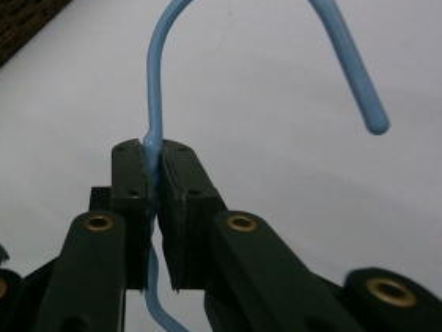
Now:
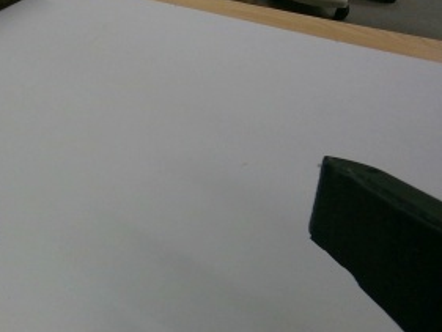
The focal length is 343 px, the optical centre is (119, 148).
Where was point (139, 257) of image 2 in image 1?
out of view
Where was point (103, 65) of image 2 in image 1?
[255, 97]
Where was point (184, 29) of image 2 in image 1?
out of view
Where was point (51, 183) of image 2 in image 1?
out of view
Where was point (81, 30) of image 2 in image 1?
[192, 27]
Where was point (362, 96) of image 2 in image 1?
out of view
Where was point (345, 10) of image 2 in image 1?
out of view
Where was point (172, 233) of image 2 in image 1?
out of view
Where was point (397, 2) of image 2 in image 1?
out of view
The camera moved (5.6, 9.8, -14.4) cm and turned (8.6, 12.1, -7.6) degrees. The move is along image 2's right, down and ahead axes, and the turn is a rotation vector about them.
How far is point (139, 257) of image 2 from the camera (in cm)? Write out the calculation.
Match in image 1: out of view, so can't triangulate
Depth: about 20.8 cm
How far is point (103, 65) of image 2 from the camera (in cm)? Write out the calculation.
Match in image 1: (255, 97)
Lens distortion: small
With the camera's turn undone = (255, 97) rotated by (-8.6, -12.1, 7.6) degrees = (178, 163)
Disparity in y = 163 - 65 = 98 px
Pixels from centre = 163 - 148 = 15 px
Depth = (focal length * move down - pixels from centre * move ahead) / disparity = (343 * 9.8 - 15 * (-14.4)) / 98 = (3361.4 - (-216)) / 98 = 3577.4 / 98 = 36.5 cm
